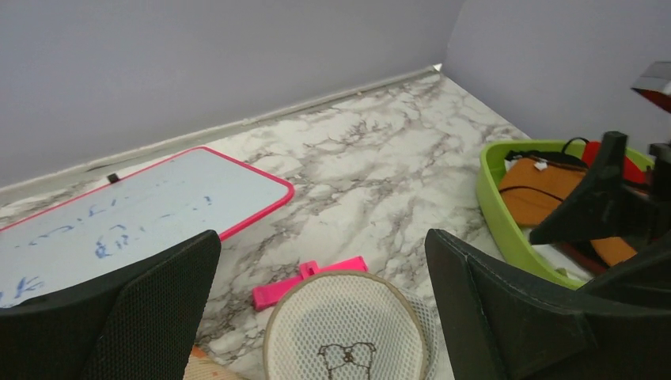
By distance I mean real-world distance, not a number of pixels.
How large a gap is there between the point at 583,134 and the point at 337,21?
0.553 meters

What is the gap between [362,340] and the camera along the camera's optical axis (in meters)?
0.331

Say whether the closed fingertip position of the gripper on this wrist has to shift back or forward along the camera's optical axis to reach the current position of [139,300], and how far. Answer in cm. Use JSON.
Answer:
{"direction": "back", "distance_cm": 6.2}

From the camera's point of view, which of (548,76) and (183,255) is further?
(548,76)

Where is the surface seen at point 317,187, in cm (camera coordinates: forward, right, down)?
(57.3, -3.5, -1.2)

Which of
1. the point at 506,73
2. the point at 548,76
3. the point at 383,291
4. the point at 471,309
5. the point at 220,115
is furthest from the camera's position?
the point at 506,73

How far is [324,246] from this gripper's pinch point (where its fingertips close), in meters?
0.358

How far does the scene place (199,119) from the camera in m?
0.614

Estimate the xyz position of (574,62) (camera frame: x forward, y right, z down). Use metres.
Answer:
(0.675, 0.469, -0.262)

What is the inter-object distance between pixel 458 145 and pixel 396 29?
28.8 cm

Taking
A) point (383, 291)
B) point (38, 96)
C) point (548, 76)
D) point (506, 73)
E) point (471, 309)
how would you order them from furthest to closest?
1. point (506, 73)
2. point (548, 76)
3. point (38, 96)
4. point (383, 291)
5. point (471, 309)

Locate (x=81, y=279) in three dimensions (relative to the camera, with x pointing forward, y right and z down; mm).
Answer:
(279, -212, 70)

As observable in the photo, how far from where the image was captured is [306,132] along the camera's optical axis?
2.166 ft

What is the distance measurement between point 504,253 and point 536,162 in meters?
0.158

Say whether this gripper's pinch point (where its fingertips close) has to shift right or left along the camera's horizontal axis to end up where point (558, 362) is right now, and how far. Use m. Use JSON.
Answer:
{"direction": "right", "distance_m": 0.047}

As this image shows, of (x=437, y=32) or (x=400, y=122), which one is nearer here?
(x=400, y=122)

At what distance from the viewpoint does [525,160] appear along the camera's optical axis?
0.556 meters

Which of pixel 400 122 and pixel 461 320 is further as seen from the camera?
pixel 400 122

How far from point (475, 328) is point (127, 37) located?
548mm

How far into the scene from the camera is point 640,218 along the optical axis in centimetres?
28.6

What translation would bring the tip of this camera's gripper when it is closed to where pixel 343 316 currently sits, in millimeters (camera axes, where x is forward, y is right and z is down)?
(196, 12, 104)

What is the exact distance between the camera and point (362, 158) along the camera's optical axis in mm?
634

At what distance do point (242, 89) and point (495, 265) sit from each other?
0.608 m

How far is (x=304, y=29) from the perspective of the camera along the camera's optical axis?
61.1cm

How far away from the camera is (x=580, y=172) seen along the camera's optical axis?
497 millimetres

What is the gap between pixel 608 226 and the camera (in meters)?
0.313

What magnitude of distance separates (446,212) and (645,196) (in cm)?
30.3
